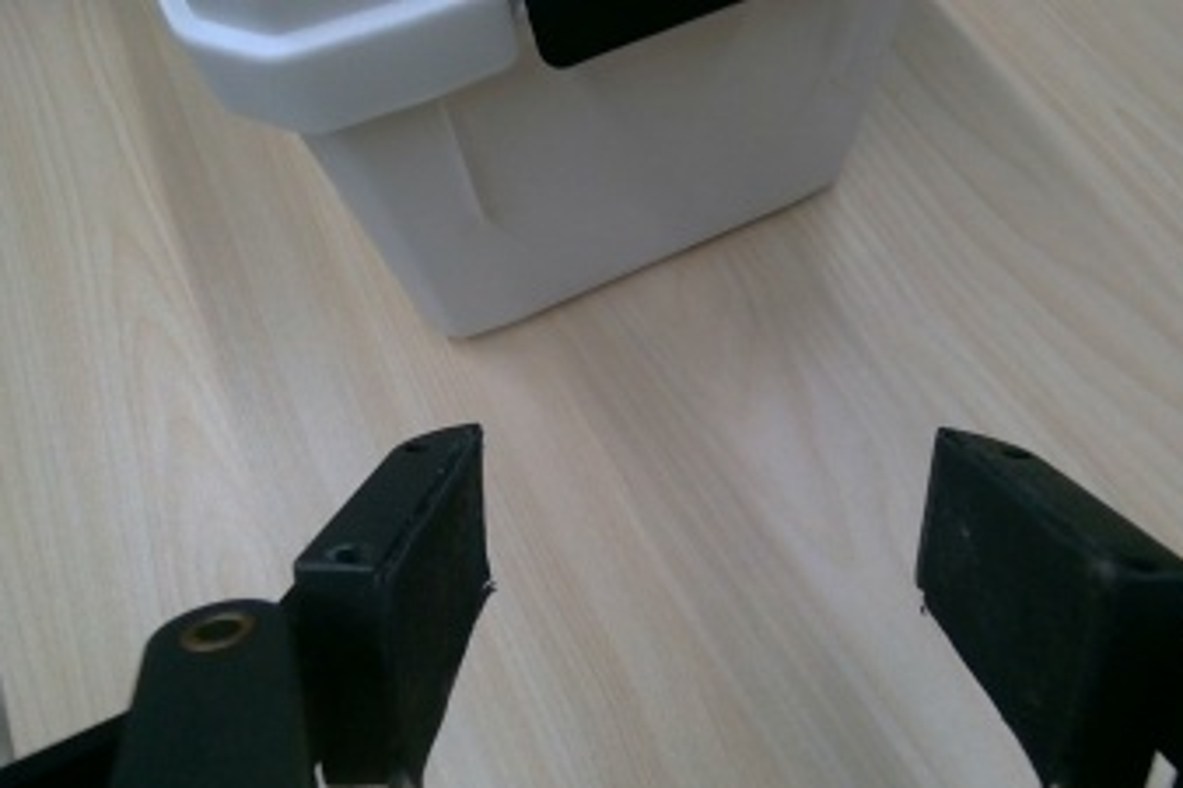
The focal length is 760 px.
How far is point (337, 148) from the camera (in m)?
0.157
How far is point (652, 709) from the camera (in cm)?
21.4
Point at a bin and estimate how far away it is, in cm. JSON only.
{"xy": [551, 138], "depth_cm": 18.3}
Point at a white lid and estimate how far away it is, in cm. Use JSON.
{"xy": [313, 64], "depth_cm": 13.2}
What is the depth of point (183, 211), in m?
0.282
